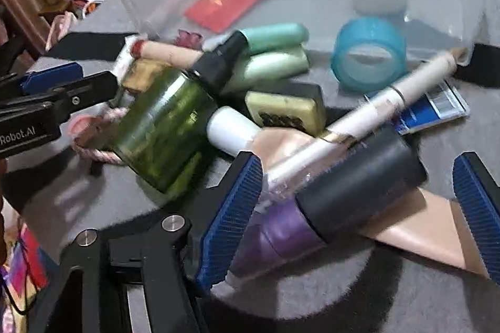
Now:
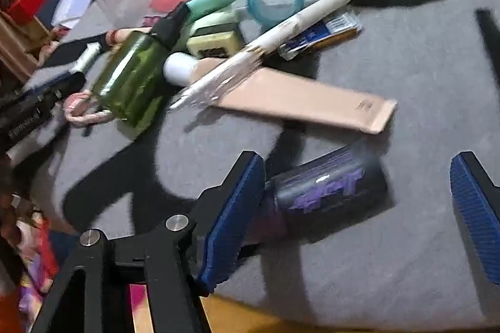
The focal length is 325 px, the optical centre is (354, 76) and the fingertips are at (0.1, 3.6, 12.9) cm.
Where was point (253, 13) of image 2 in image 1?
[334, 68]
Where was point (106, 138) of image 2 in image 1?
[122, 189]
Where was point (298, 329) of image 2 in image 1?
out of view
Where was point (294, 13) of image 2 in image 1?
[391, 81]
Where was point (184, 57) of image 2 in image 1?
[240, 120]
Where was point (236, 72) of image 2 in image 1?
[320, 165]
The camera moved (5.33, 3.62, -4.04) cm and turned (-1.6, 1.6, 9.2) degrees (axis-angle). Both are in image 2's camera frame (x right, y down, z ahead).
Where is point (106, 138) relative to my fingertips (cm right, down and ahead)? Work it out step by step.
Same point in image 1: (122, 189)
Lens distortion: too large to triangulate
Depth by eye ≈ 17.8 cm
Right of the camera ≈ -17.6 cm
Down from the camera ≈ 4.4 cm
Offset = (right, down, depth) − fingertips = (-17.6, 4.4, 17.8) − (0.1, 3.6, 12.9) = (-17.7, 0.8, 4.9) cm
Between the fingers? no
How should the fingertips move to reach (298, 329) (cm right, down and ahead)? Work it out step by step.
Same point in image 1: out of view, so can't triangulate
Depth by eye ≈ 11.6 cm
Right of the camera ≈ -2.6 cm
Down from the camera ≈ 11.9 cm
Offset = (right, down, depth) − fingertips = (-2.6, 11.9, 11.6) − (0.1, 3.6, 12.9) = (-2.7, 8.3, -1.3) cm
Between the fingers? no
